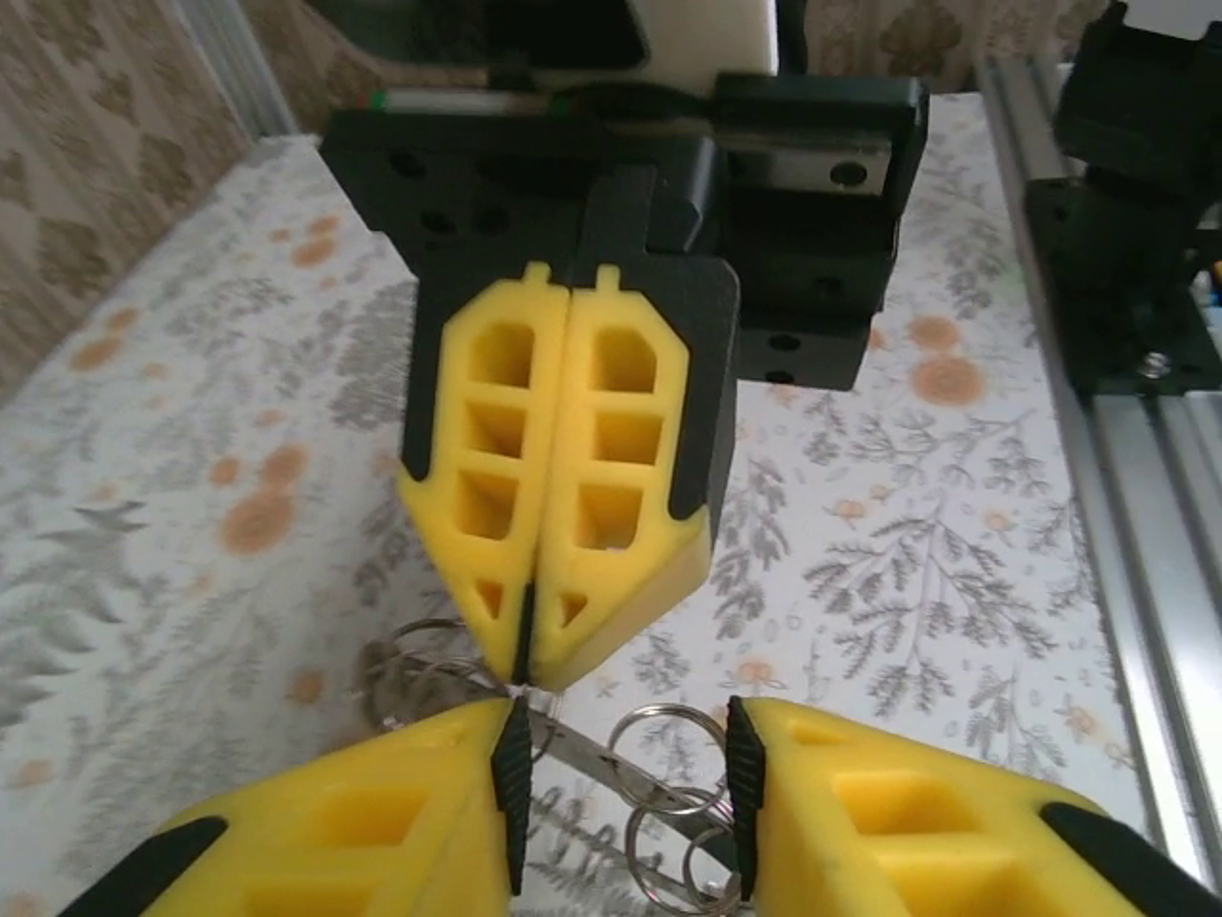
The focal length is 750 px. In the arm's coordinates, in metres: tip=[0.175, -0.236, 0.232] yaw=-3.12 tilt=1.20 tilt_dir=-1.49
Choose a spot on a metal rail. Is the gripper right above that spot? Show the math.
Metal rail: pixel (1142, 457)
Going straight down, the gripper lands: below the image
Gap right in the image ≈ 0.222 m
Gap up in the image ≈ 0.207 m
Image right, in the arm's axes = (cos(yaw), sin(yaw)) = (cos(-3.12), sin(-3.12)) = (-1.000, -0.022)
Image up, in the arm's axes = (-sin(yaw), cos(yaw)) = (0.022, -1.000)
Move = gap right × image right + gap up × image up = 0.222 × (-1.000, -0.022) + 0.207 × (0.022, -1.000) = (-0.217, -0.212) m
Target = tip + move = (0.175, -0.236) + (-0.217, -0.212) = (-0.042, -0.448) m
Length of the move = √((-0.217)² + (-0.212)²) = 0.303 m
Lined up (within 0.02 m)? 0.303 ≥ 0.02, so no
